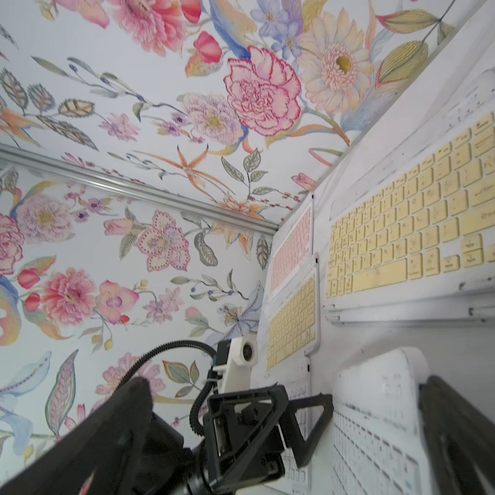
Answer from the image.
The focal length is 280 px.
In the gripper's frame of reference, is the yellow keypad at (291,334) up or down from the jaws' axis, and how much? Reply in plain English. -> The up/down move of the end effector in its own frame that lines it up with the yellow keypad at (291,334) is 27.4 centimeters down.
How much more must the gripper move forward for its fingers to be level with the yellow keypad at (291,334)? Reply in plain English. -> For the fingertips to be even with the yellow keypad at (291,334), the arm must advance 30.6 centimeters.
